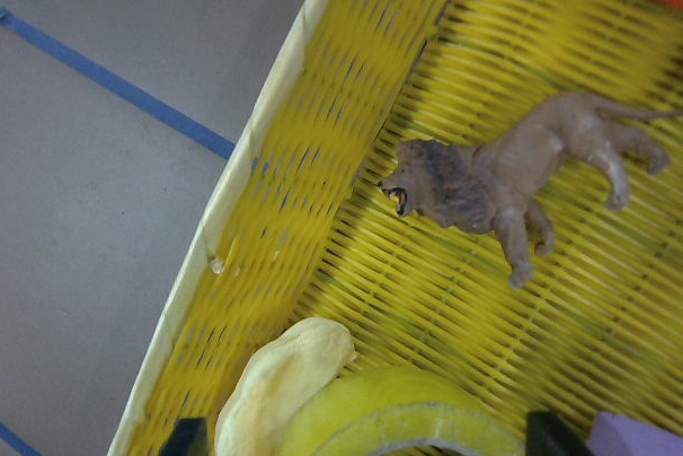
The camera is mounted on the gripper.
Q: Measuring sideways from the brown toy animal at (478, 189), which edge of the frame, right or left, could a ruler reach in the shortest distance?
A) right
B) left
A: A)
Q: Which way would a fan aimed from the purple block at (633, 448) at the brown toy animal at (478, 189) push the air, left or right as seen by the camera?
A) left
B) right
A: A)
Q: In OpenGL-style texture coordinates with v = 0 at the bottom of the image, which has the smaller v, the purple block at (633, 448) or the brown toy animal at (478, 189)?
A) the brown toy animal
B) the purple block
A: B)
